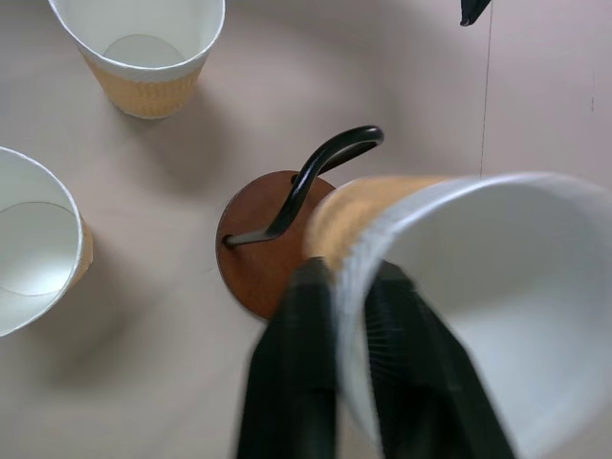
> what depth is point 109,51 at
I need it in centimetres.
24
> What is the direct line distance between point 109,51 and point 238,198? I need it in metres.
0.12
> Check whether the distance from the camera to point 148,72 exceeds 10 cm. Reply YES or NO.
YES
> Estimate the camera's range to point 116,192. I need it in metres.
0.23
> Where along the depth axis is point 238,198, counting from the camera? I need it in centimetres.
25
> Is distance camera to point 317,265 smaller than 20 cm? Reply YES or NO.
YES
